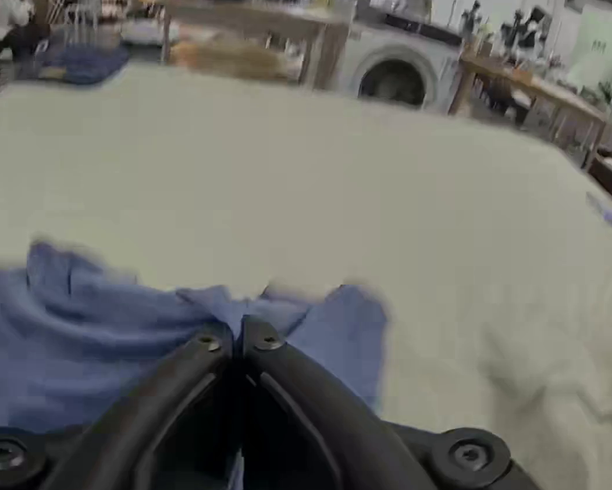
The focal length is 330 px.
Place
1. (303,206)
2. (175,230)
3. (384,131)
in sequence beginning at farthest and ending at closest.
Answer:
(384,131), (303,206), (175,230)

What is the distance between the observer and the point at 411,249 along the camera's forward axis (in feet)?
1.500

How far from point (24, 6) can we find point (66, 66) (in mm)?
2980

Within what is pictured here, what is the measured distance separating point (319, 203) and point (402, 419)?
309 millimetres

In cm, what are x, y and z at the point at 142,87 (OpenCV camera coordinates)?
(-38.5, -37.4, 65.9)

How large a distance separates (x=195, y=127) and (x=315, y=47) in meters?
1.217

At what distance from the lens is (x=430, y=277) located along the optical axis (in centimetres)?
42.5

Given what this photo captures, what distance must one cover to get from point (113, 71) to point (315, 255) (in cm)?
73.0

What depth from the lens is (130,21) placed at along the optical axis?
2607 mm

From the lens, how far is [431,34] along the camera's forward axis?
4.099ft

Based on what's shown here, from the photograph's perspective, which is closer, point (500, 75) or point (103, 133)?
point (103, 133)

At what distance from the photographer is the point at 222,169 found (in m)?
0.486

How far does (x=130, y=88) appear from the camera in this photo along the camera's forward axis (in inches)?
24.98

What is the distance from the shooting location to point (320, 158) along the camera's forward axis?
58.7cm

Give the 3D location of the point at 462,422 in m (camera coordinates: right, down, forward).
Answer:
(0.162, 0.182, 0.290)

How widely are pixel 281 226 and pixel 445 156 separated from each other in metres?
0.525

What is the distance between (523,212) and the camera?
25.13 inches

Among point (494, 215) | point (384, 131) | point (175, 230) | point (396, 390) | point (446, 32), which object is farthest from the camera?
point (446, 32)

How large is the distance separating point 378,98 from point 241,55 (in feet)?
2.545

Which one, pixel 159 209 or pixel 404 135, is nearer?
pixel 159 209

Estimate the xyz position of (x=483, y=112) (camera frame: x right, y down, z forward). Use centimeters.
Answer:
(257.2, -167.5, 404.2)

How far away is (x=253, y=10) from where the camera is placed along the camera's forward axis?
117.6 cm
